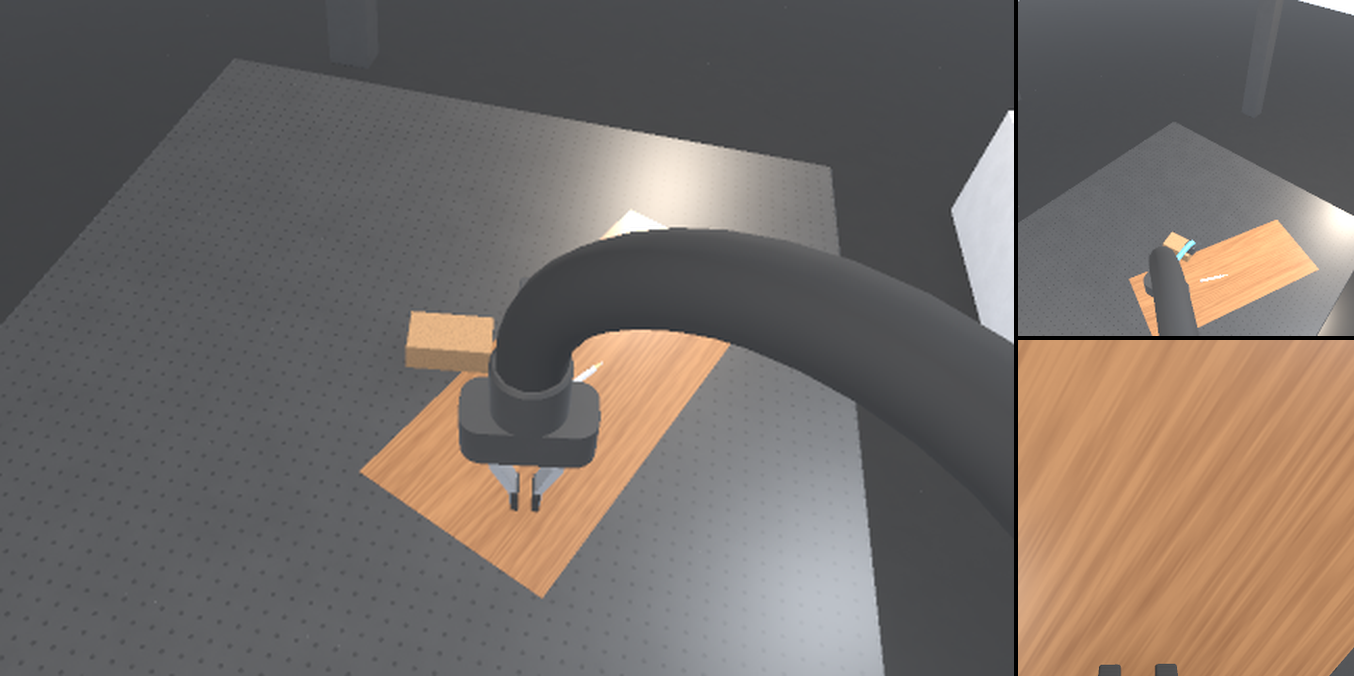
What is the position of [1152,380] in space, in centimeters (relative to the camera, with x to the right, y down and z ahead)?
(-1.0, -3.8, 14.2)

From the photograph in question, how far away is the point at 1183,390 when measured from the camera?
14.4 centimetres

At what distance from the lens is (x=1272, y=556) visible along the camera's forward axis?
167 mm

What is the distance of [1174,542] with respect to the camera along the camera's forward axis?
15.9 cm

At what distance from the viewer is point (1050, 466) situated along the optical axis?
0.472ft

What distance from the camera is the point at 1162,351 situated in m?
0.140

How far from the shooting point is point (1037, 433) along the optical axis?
0.460 ft

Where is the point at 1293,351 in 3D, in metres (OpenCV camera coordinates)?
(0.031, -0.046, 0.147)

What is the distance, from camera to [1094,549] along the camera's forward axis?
15.4 cm

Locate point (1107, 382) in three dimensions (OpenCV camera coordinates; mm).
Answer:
(-24, -37, 140)

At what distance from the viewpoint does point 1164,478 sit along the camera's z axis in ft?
0.497

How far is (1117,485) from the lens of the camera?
5.88 inches
